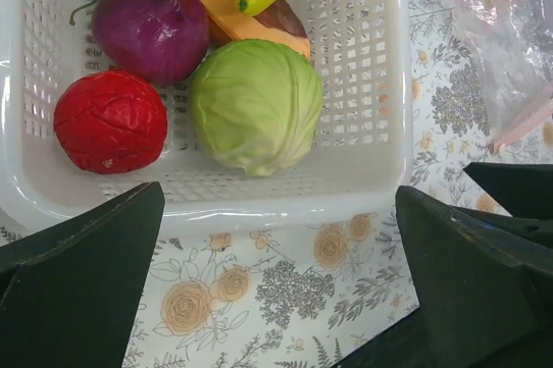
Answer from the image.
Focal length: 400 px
Is it true that the purple onion is anywhere but the right half of the image? Yes
If the purple onion were stacked directly on top of the pale green cabbage, which way would the purple onion have to shift sideways in the image: right or left? Right
If the gripper moved sideways into the small red tomato at (x=109, y=115), which side of the gripper, left or right, would lead into the contact, as the camera sees it? Left
To tap the small red tomato at (x=109, y=115) on the edge nearest to the gripper, which edge should the gripper aim for, left or right as seen by the camera? Right
